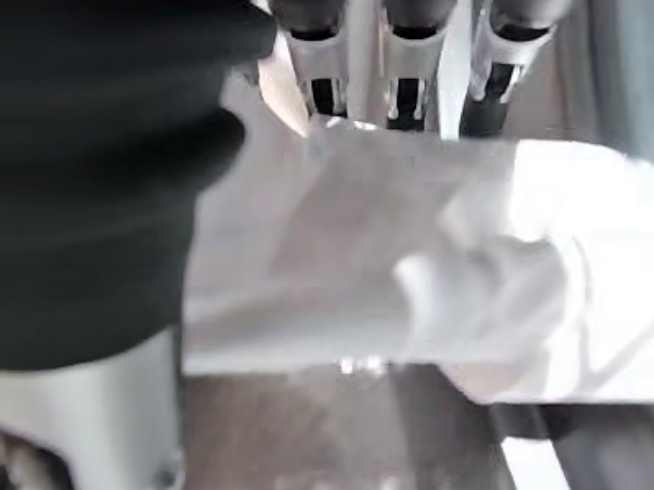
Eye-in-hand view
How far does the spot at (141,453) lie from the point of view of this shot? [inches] 3 in
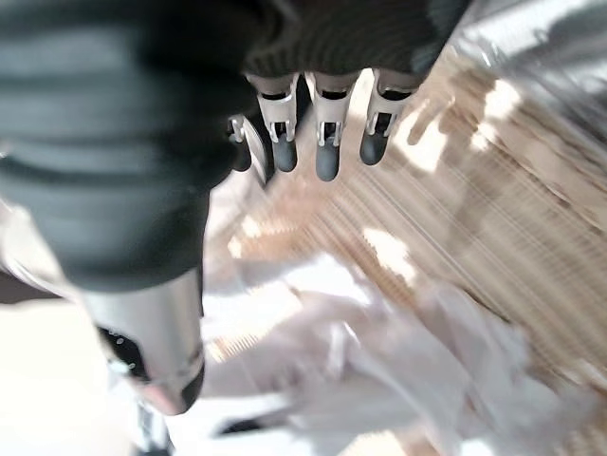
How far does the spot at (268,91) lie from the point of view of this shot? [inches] 5 in
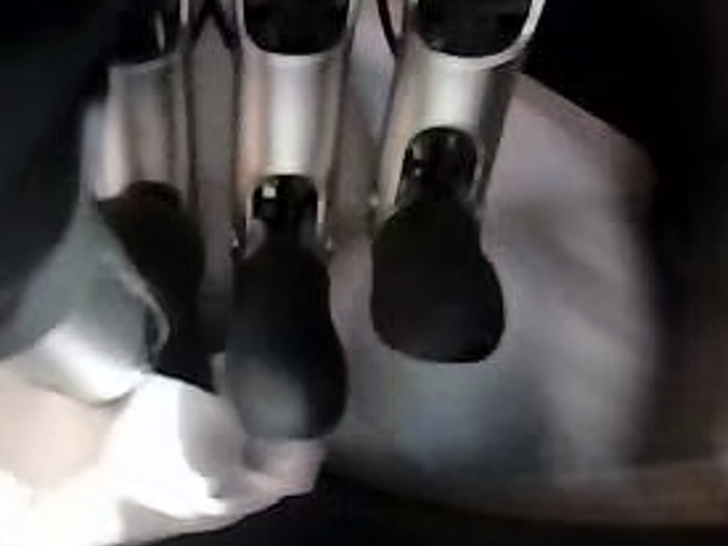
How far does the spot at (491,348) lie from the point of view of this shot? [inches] 5 in
